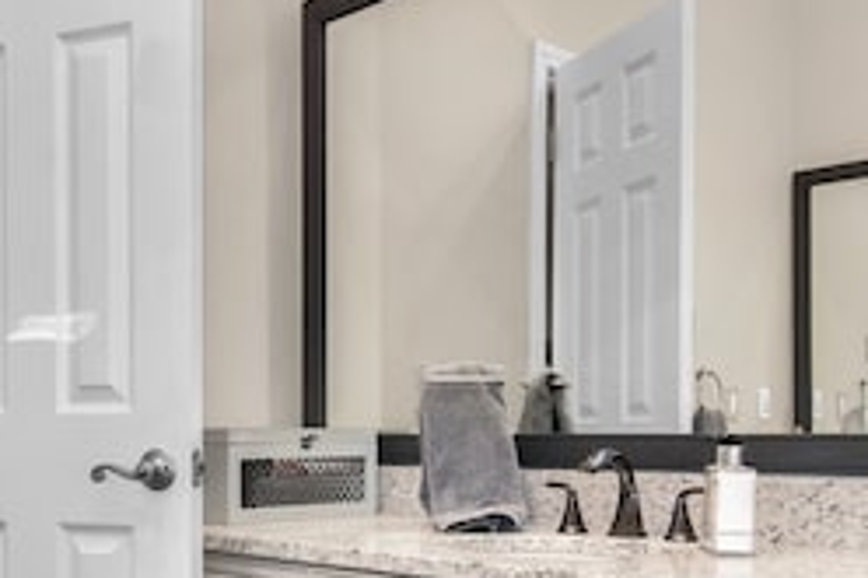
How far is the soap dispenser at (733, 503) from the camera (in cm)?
176.9
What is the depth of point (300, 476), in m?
2.330
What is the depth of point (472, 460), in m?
2.199
